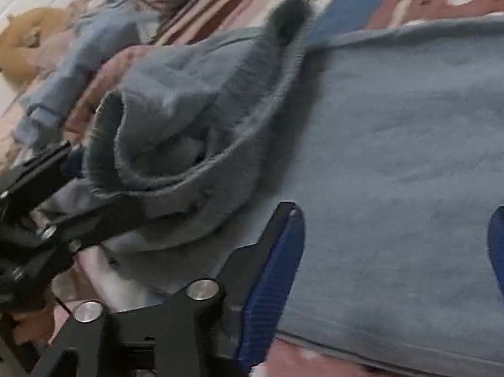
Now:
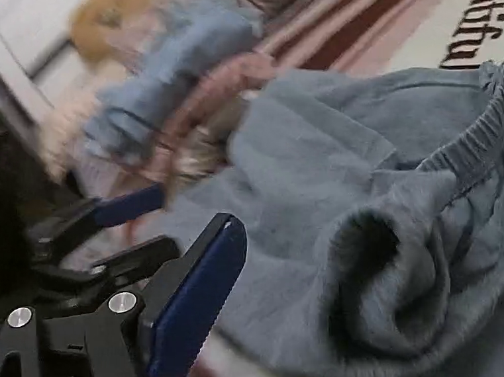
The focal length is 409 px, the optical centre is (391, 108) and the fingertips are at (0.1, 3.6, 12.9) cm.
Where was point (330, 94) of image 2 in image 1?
[174, 59]
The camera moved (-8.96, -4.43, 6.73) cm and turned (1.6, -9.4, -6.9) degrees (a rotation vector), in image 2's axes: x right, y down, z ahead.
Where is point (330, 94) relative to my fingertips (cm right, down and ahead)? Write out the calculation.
Same point in image 1: (174, 59)
Lens distortion: too large to triangulate
Depth by eye ≈ 29.2 cm
Right of the camera = (x - centre x) * depth / focal length = (330 - 391) * 29.2 / 409 = -4.4 cm
Down from the camera = (y - centre y) * depth / focal length = (94 - 108) * 29.2 / 409 = -1.0 cm
From the fingertips = (right, down, depth) - fingertips = (-4.4, -1.0, 29.2) - (0.1, 3.6, 12.9) = (-4.5, -4.6, 16.3) cm
If I closed now, would that point be between the fingertips? no
